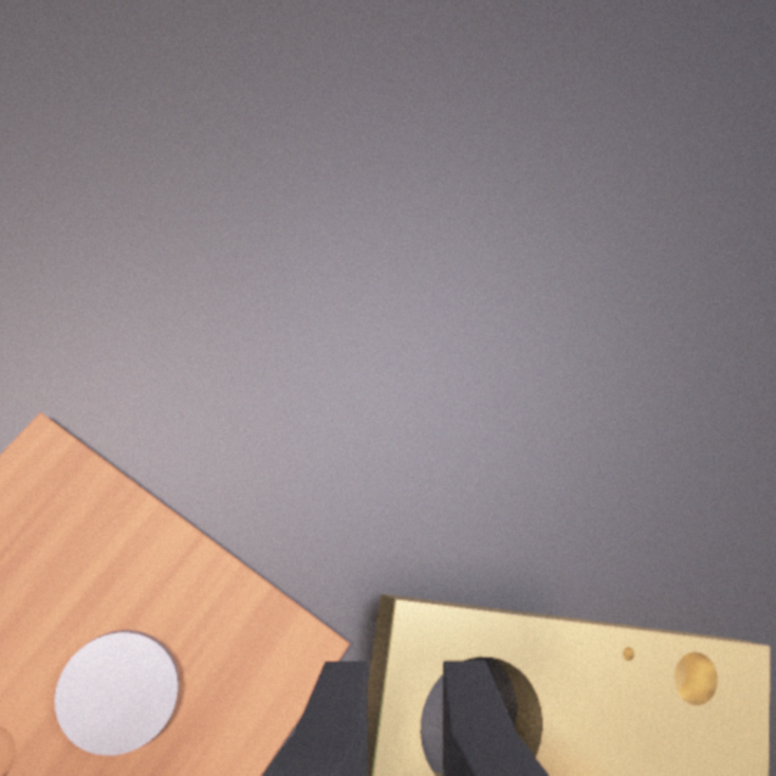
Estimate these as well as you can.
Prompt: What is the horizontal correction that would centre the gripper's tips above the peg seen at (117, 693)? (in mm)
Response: 61

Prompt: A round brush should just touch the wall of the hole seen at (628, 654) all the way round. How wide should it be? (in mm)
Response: 5

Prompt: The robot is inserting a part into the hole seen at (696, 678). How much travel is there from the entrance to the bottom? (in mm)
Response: 19

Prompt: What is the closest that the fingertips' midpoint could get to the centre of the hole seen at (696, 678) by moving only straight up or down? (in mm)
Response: 157

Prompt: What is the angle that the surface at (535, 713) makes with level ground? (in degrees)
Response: 89

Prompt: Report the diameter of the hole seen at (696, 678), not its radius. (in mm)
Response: 20

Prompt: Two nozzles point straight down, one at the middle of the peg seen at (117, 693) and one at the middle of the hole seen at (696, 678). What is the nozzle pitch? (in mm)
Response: 212

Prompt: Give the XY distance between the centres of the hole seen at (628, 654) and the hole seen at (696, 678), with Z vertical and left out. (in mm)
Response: 31

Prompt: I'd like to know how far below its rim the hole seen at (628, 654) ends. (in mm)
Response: 7

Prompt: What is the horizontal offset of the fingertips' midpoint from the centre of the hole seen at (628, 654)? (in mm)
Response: 127

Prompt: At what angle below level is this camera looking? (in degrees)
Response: 72

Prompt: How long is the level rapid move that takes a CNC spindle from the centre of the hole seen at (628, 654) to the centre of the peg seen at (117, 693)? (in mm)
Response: 183

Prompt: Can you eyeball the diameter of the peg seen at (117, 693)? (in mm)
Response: 37

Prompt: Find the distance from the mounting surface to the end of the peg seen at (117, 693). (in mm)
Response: 9

